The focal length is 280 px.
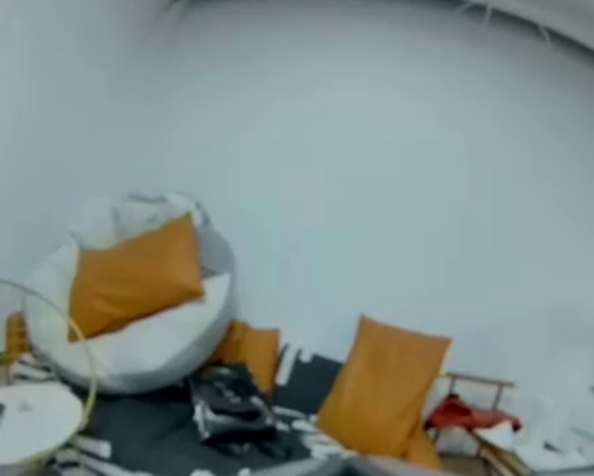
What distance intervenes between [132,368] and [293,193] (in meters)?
0.928

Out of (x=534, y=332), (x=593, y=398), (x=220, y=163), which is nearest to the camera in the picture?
(x=593, y=398)

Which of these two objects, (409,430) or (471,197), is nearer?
(409,430)

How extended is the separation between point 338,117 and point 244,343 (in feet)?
3.542

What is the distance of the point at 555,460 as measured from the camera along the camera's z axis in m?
0.391

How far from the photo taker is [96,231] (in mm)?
1105

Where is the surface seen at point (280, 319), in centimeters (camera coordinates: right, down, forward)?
(-7.8, 34.6, 118.8)

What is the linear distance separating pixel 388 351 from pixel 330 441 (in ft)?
1.301

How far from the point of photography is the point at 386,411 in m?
0.777

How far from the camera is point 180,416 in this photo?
0.801 meters

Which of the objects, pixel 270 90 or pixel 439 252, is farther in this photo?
pixel 270 90

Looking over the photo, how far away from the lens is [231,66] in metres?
1.580

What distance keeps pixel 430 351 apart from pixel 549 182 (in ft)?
3.127

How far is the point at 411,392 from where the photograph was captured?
0.780 meters

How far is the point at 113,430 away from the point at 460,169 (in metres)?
1.576

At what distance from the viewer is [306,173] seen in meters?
1.304

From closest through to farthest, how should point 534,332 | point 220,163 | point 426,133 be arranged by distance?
1. point 534,332
2. point 426,133
3. point 220,163

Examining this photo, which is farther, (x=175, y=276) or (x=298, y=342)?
(x=298, y=342)

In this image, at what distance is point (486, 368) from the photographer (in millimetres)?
911

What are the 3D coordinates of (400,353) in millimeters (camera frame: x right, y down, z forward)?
(361, 396, 889)

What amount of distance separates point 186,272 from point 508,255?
1.231m

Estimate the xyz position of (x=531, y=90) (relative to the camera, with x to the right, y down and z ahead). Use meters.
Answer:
(1.074, -0.801, 1.104)

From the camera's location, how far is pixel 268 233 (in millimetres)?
1281
